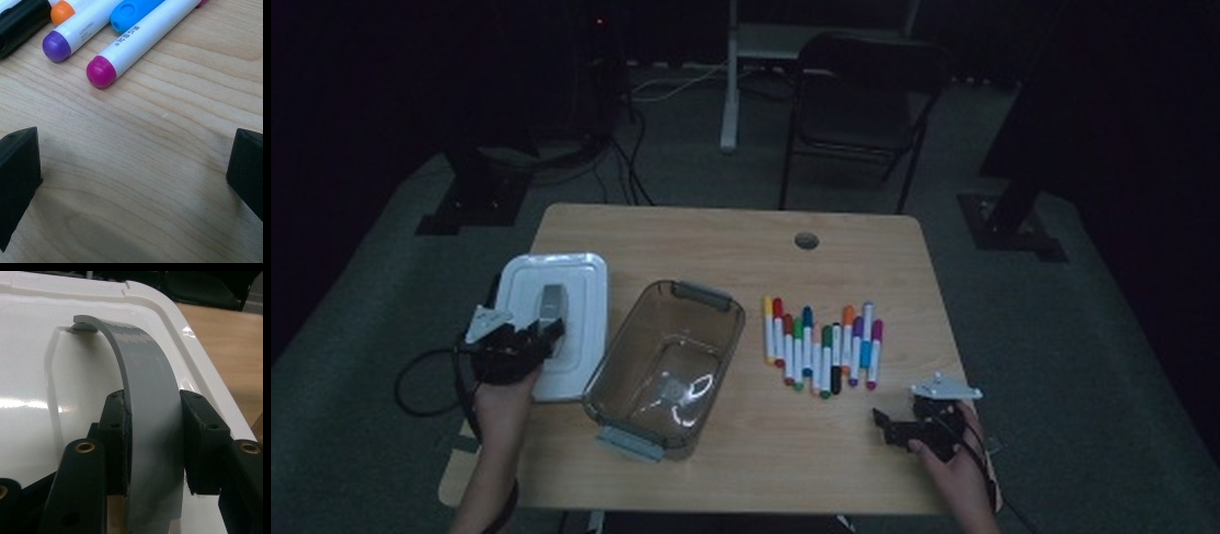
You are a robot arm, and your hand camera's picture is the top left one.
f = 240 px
Set the gripper width for the marker caps located at (100, 70): how wide is it? Report lengths in centimeters. -> 1.4 cm.
Find the depth of the marker caps located at (100, 70). Report lengths in centimeters. -> 11.4 cm.
